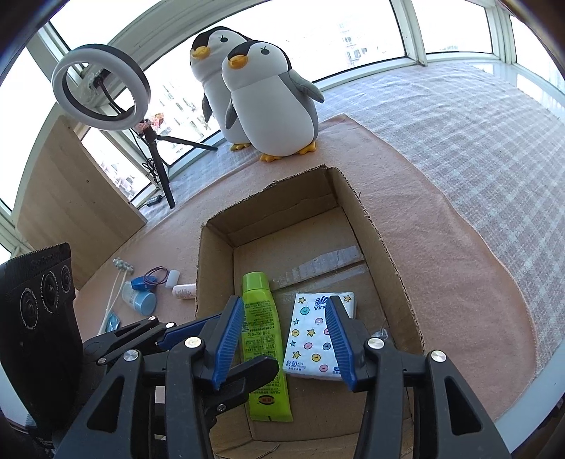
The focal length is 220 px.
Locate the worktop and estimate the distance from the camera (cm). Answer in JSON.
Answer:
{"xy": [442, 230], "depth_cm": 19.1}

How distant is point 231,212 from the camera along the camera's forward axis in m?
0.250

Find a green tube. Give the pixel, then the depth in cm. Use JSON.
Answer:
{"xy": [263, 339], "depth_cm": 19.6}

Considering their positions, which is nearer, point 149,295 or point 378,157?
point 378,157

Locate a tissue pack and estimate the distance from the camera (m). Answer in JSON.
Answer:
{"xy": [320, 331], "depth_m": 0.165}

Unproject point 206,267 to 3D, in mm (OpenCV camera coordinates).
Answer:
(-85, 25, 230)

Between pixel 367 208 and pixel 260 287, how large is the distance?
6.06 inches

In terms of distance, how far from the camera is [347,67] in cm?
47.2

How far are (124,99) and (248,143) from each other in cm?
30.9

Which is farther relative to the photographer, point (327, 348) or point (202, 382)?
point (327, 348)

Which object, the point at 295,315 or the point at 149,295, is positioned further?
the point at 149,295

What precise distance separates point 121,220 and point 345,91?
26.73 inches

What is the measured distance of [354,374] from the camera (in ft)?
0.215

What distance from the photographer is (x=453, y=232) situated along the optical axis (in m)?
0.183

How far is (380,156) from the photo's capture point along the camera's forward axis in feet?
0.911

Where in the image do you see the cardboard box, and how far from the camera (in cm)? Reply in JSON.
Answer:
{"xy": [381, 249], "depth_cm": 15.3}

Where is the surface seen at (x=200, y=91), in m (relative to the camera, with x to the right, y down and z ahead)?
(-0.212, -0.392, 0.425)

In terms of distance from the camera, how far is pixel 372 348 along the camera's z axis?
2.83 inches

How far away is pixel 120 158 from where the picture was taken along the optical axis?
17.87 inches

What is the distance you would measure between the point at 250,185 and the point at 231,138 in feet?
0.551

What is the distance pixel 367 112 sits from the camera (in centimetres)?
35.2
